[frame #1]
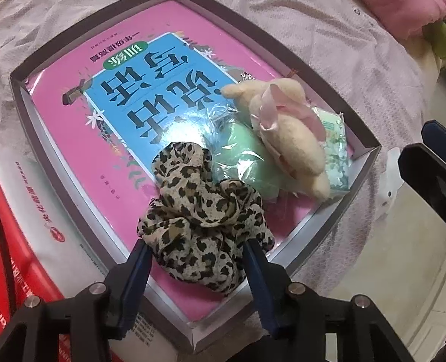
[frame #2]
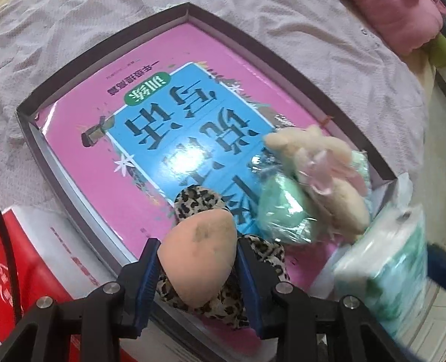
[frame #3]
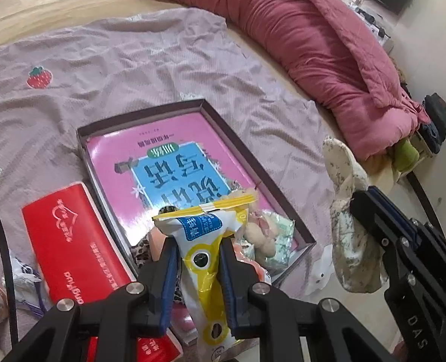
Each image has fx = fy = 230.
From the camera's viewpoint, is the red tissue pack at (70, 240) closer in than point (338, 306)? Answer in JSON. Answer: {"result": false}
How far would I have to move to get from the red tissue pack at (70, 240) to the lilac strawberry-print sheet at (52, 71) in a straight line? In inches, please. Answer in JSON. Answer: {"result_in": 15.7}
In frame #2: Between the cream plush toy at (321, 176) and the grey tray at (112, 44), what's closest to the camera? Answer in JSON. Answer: {"result": "cream plush toy"}
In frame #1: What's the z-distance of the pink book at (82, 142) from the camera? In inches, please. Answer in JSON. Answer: {"result_in": 6.5}
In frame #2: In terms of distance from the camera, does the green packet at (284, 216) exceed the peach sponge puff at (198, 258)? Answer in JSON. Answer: {"result": true}
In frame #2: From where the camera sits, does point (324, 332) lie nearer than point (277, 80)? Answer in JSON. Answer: {"result": true}
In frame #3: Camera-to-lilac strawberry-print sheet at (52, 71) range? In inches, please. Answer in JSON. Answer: {"result_in": 13.2}
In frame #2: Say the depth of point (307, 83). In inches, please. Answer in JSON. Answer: {"result_in": 7.9}
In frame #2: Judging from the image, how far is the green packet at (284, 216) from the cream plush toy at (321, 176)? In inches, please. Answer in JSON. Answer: {"result_in": 1.3}
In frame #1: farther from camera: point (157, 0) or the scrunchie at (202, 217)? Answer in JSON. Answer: {"result": "point (157, 0)"}
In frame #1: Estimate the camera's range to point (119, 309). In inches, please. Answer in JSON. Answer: {"result_in": 2.4}
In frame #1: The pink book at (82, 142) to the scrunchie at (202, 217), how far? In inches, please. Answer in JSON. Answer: {"result_in": 5.3}
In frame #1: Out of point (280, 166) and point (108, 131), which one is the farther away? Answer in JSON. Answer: {"result": "point (108, 131)"}
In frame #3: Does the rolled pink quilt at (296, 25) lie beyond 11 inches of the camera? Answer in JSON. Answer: {"result": true}
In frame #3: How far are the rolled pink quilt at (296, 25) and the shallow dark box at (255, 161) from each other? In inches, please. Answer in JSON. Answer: {"result_in": 19.7}
